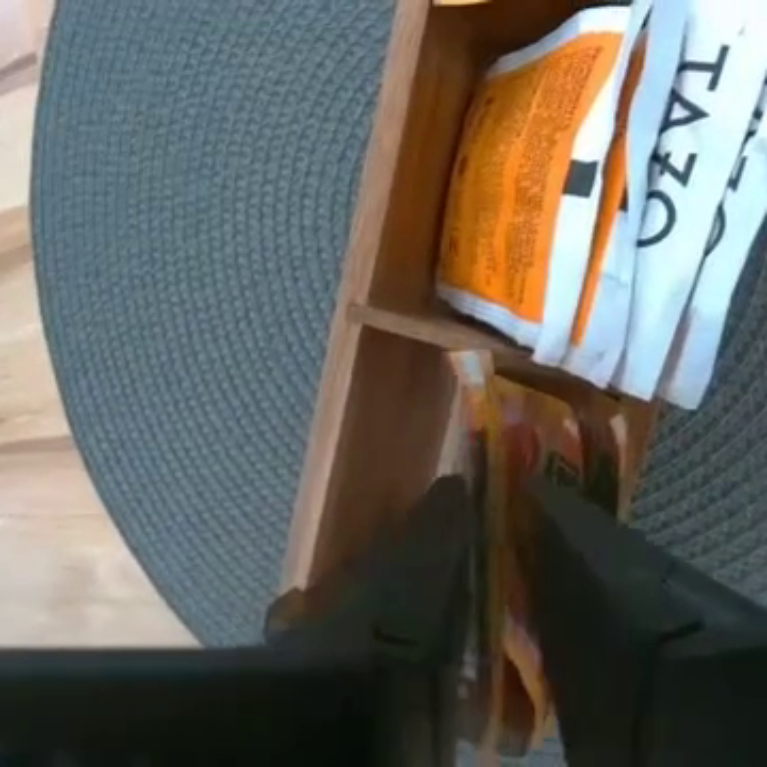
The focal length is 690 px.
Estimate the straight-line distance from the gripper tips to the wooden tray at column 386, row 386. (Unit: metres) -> 0.079 m
